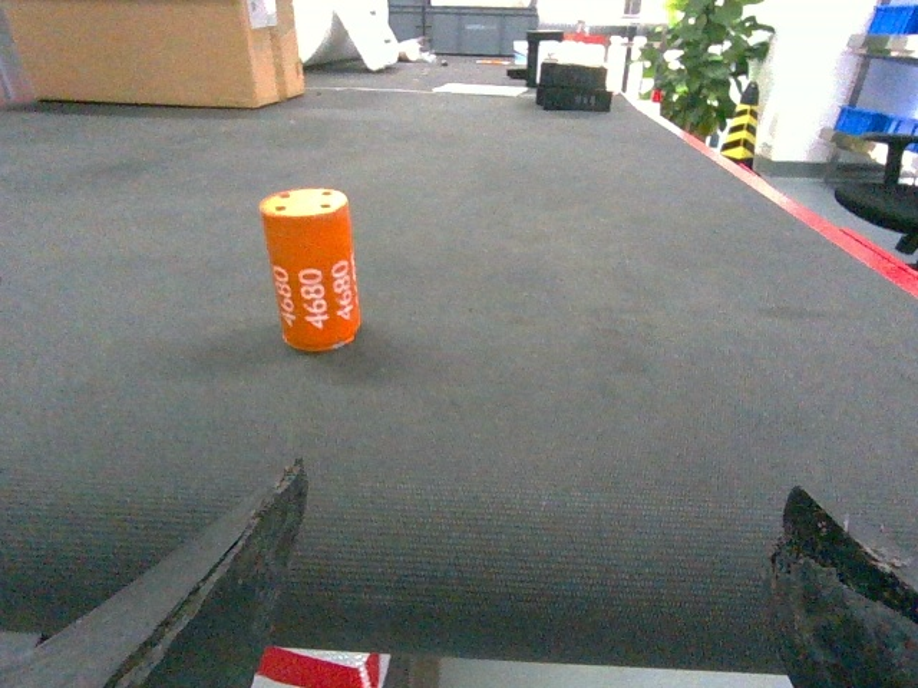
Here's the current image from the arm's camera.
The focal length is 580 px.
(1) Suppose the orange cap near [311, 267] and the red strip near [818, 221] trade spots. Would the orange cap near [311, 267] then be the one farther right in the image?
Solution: yes
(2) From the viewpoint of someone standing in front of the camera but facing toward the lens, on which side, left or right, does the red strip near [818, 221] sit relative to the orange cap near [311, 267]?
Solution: left
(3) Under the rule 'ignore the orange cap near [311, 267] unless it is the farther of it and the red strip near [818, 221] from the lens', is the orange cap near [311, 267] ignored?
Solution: yes
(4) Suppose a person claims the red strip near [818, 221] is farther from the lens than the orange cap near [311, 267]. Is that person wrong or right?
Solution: right
